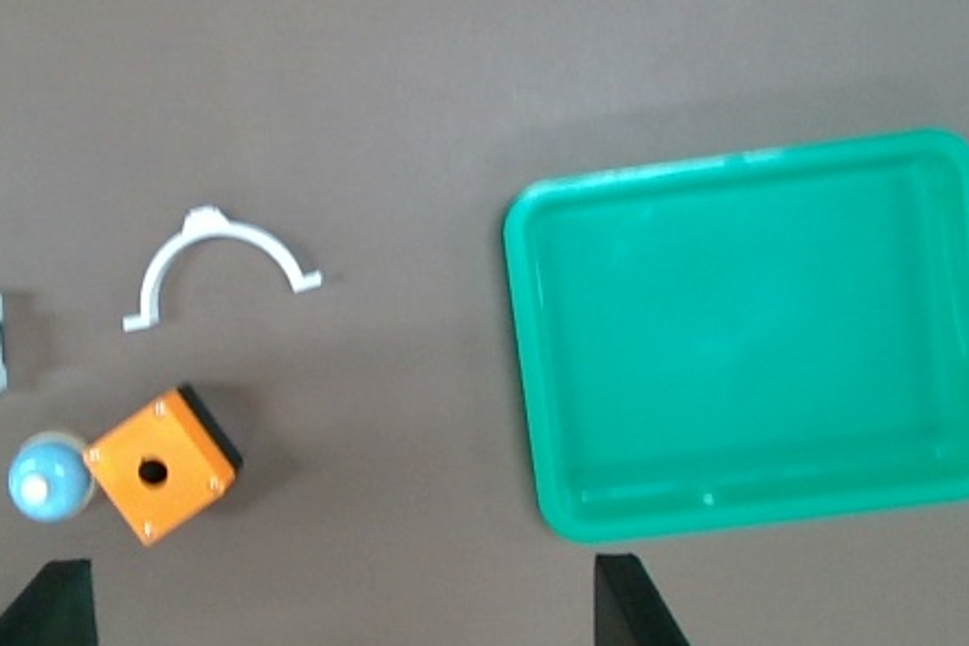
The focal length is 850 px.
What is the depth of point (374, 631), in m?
0.653
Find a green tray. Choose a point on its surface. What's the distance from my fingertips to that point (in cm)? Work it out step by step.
Where the fingertips would meet: at (345, 572), depth ≈ 16.4 cm
Green tray: at (759, 337), depth ≈ 62.1 cm
Forward = object depth − fingertip depth = 62.1 − 16.4 = 45.7 cm
Right of the fingertips ≈ 27.3 cm
Down from the fingertips ≈ -0.5 cm
Straight-line distance = √(forward² + right² + down²) = √(45.7² + 27.3² + (-0.5)²) = 53.2 cm
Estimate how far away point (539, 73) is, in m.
0.615
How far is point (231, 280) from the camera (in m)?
0.638
